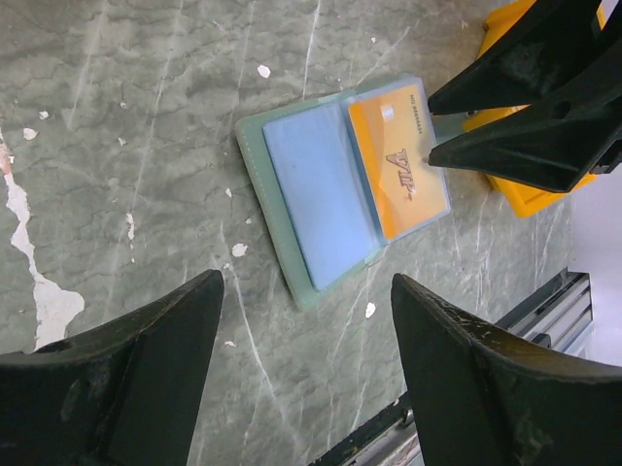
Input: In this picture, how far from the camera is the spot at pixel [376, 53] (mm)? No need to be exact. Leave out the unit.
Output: 257
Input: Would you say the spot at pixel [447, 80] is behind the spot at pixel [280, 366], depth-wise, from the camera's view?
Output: Yep
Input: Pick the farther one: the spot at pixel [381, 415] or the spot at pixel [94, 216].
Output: spot at pixel [381, 415]
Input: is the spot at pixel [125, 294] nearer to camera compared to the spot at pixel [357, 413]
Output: Yep
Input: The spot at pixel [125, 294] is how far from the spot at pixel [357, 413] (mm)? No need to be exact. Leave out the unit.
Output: 167
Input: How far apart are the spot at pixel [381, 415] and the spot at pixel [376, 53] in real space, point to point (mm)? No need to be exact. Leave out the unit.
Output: 260
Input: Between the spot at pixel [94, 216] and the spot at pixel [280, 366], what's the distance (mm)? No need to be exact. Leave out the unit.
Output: 120
